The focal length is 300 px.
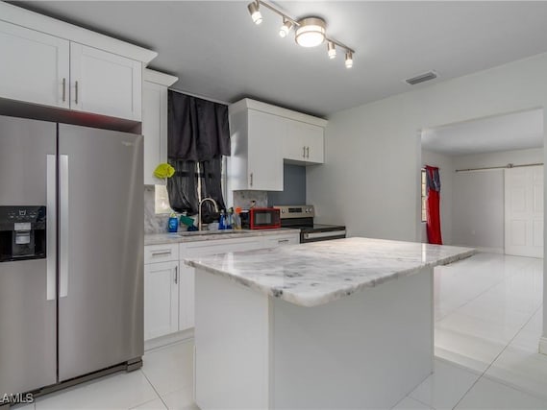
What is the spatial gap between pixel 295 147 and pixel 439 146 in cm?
400

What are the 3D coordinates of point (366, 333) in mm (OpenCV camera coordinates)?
(482, 666, 1570)

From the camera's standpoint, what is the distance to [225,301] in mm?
1433

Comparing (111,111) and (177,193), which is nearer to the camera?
(111,111)

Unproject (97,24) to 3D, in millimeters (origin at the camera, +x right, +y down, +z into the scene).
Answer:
(-1215, -1247, 2105)

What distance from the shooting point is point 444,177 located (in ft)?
24.5

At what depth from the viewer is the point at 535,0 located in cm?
184

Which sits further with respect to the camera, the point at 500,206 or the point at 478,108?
the point at 500,206

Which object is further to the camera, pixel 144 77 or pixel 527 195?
pixel 527 195

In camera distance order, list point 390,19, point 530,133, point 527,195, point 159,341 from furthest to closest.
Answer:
point 527,195 > point 530,133 > point 159,341 > point 390,19

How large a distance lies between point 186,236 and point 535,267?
622cm

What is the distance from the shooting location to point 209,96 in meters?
3.46

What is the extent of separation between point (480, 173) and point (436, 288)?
4476 millimetres

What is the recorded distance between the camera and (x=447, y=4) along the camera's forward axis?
1885 millimetres

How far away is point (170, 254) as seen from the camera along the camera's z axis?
2.56 metres

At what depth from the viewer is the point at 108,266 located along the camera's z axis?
6.67 ft

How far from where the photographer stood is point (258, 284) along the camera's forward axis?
3.47 feet

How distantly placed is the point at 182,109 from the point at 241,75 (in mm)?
755

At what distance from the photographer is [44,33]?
1.96 metres

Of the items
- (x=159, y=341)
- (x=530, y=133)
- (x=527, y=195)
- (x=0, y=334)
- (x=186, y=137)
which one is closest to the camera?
(x=0, y=334)

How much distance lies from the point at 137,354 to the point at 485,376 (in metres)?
2.40

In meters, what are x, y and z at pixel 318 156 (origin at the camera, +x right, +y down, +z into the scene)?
(0.62, -0.66, 4.19)

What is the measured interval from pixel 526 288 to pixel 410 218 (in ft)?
7.69
